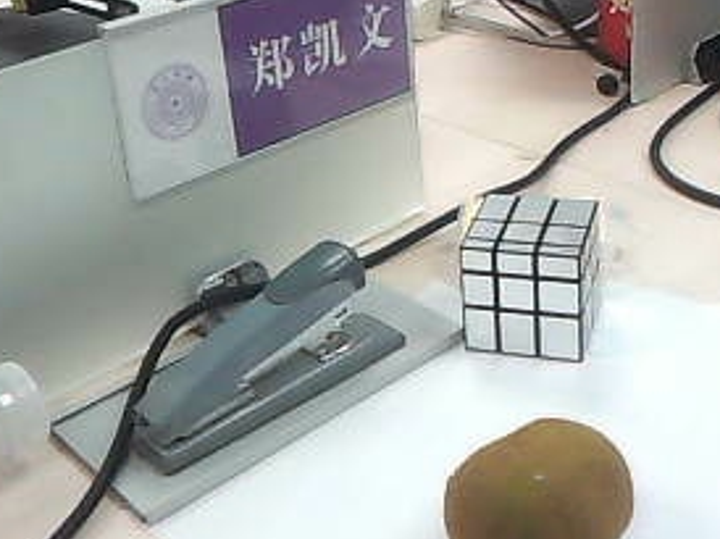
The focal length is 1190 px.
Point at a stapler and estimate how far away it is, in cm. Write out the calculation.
Pixel: (295, 337)
Edges: (138, 425), (353, 299)
Apparent size = √((353 − 138)² + (425 − 299)²) = 249 px
Physical size ≈ 11.2 cm
Distance = focal length × physical size ÷ apparent size = 1190 × 11.2 ÷ 249 = 53.5 cm
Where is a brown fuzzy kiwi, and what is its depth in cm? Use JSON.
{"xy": [542, 500], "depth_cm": 40.8}
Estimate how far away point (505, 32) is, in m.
0.98
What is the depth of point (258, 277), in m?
0.61
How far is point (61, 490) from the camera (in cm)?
50.6
